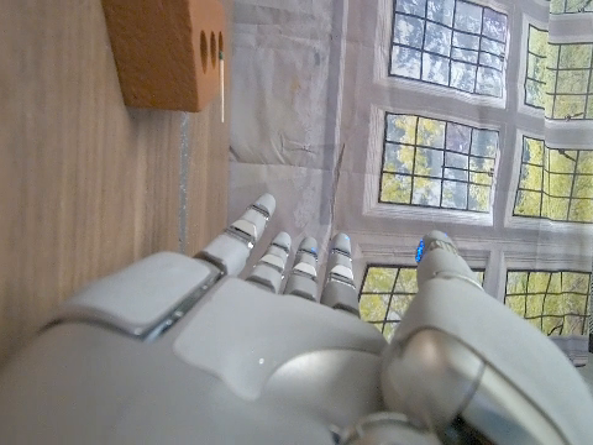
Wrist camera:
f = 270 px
The camera is separated from the block at pixel 167,51 by 15 centimetres.
Looking at pixel 328,135 and pixel 35,101, the one further back is pixel 328,135.
The camera depth at pixel 415,130 is 54 centimetres.
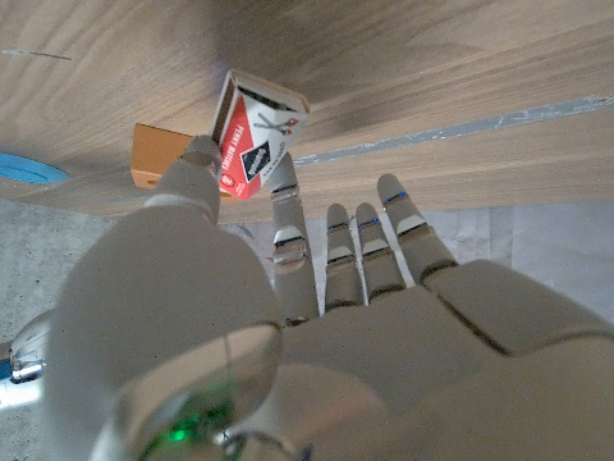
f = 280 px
The camera is separated from the match box at pixel 256,136 by 12 centimetres.
Looking at pixel 401,217 and pixel 504,90, the one further back is pixel 504,90.
The camera depth at pixel 333,178 is 34 centimetres.
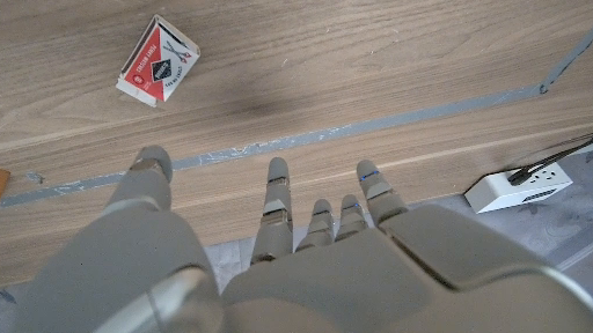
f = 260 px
The camera is separated from the match box at pixel 158,60 by 19 centimetres.
Looking at pixel 405,100 and pixel 12,293, the one further back is pixel 12,293.
The camera depth at pixel 471,115 is 37 centimetres.
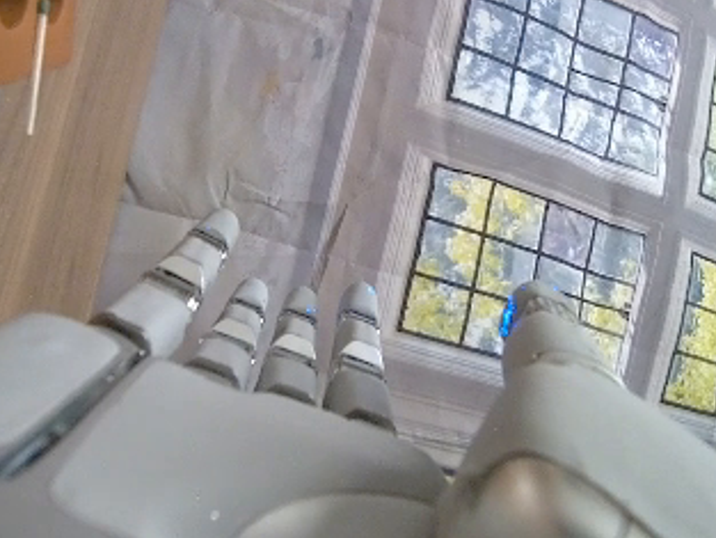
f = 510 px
The camera is separated from the match at pixel 37,69 by 18 centimetres.
The camera depth at pixel 309,131 is 51 centimetres.
